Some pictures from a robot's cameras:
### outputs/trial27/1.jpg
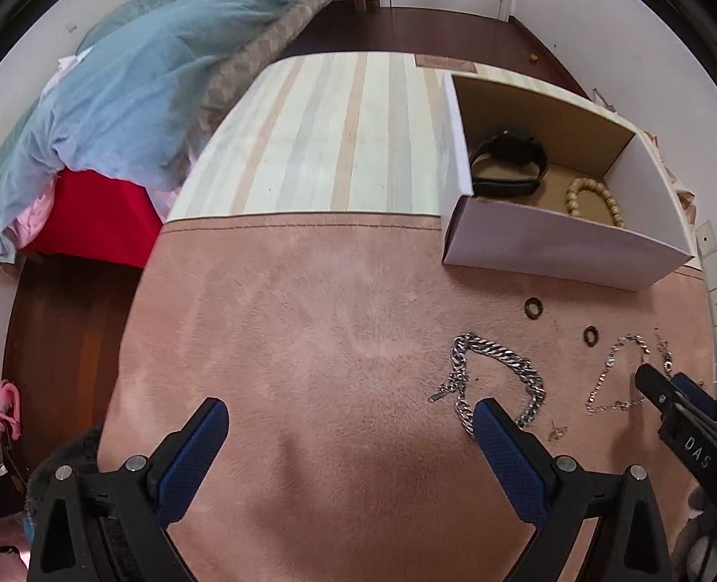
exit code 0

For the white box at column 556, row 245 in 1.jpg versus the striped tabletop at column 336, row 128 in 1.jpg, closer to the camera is the white box.
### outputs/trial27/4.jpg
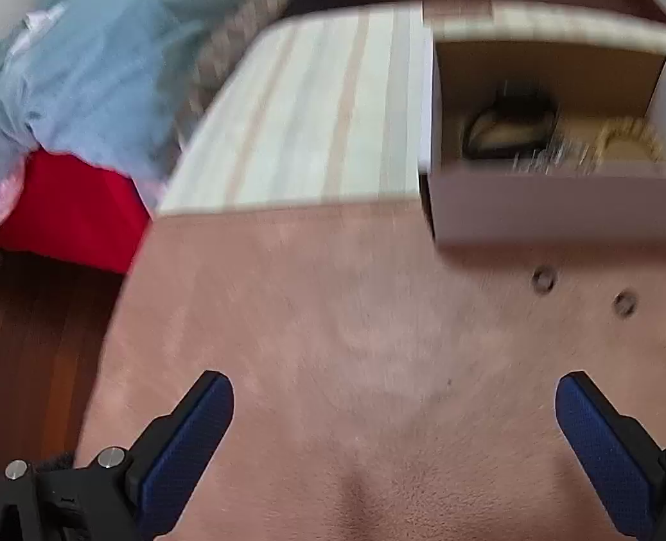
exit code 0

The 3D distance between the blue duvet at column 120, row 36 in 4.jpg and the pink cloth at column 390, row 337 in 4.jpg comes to 39 cm.
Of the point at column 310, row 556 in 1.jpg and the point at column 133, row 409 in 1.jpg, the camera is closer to the point at column 310, row 556 in 1.jpg.
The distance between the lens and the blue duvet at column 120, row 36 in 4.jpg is 31 cm.
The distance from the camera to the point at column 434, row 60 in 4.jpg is 21 cm.
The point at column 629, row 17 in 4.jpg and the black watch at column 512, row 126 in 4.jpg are 138 cm apart.
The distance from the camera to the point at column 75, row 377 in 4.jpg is 85 cm.
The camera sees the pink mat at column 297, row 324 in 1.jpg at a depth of 18 cm.
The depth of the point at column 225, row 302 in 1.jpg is 19 cm.
